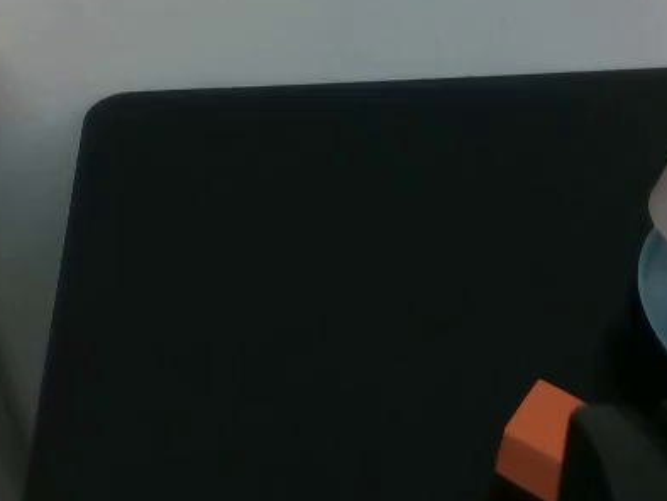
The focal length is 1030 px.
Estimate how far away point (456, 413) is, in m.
0.562
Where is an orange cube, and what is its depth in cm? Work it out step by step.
Pixel: (534, 444)
Edges: (525, 488), (551, 384)
Size in pixels = sqrt((551 - 525)^2 + (488 - 384)^2) = 107 px
Physical size ≈ 5.4 cm
Distance from the camera = focal length * physical size / size in pixels = 1030 * 5.4 / 107 = 52.0 cm
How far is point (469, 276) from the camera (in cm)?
63.6
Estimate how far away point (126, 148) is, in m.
0.742
